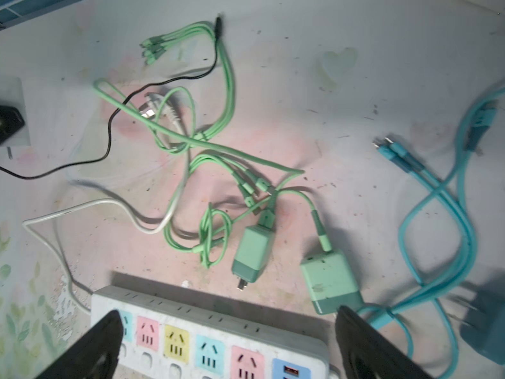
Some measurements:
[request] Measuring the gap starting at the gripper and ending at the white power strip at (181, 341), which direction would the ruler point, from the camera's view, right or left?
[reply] left
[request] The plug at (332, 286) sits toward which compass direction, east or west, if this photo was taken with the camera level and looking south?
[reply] west
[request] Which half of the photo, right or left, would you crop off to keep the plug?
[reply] left
